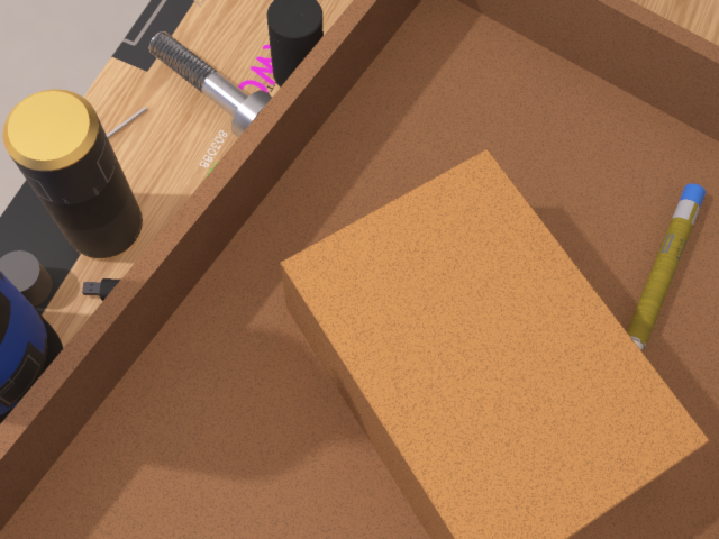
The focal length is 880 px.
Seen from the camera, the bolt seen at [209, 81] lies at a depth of 0.631m.
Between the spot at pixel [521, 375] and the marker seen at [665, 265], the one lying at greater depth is the marker seen at [665, 265].
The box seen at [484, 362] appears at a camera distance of 0.500m.
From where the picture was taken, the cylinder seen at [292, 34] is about 0.599m away.
